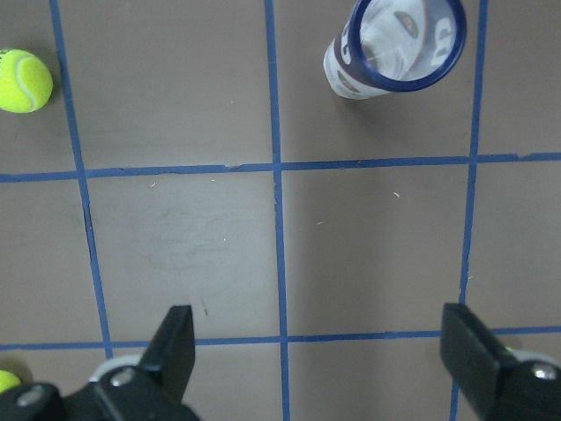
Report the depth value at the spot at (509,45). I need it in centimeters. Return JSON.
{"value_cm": 46.2}
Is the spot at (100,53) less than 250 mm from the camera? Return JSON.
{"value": false}
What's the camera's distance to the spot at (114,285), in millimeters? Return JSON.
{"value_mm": 537}
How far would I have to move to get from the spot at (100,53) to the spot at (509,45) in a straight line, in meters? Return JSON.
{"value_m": 0.463}
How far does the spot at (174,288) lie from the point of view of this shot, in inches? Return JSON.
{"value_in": 21.2}
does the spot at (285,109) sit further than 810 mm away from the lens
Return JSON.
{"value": false}
